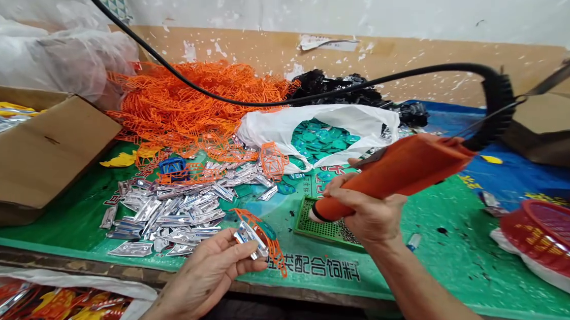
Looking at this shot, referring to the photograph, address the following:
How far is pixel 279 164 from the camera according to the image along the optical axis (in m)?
0.384

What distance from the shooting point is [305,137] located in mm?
505

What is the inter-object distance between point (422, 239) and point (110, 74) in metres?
0.888

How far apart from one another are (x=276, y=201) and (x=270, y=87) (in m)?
0.465

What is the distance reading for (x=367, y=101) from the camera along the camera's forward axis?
1.999ft

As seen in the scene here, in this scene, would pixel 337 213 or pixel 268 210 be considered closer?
pixel 337 213

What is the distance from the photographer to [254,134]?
1.407 ft

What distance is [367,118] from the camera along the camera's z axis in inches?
18.99

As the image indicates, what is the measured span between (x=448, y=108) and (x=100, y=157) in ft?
4.476

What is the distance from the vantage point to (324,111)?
17.32 inches

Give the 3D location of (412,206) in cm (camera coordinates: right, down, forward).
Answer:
(27.6, 13.5, 37.6)

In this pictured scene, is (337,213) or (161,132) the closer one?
(337,213)

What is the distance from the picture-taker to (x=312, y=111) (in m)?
0.432

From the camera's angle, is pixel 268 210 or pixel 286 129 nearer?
pixel 268 210

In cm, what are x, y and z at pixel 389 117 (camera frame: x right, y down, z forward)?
(27.3, -15.0, 44.7)

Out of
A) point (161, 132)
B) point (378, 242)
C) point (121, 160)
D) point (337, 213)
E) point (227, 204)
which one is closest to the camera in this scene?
point (378, 242)

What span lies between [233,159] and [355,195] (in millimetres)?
331

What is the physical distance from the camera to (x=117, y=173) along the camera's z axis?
36.3 centimetres

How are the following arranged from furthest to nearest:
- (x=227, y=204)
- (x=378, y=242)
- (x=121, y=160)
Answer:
(x=121, y=160)
(x=227, y=204)
(x=378, y=242)

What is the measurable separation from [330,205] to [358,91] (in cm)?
63.6

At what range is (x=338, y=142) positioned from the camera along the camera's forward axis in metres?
0.502

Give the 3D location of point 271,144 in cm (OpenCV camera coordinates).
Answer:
(-3.5, -5.1, 40.2)

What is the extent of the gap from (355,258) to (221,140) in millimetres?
481
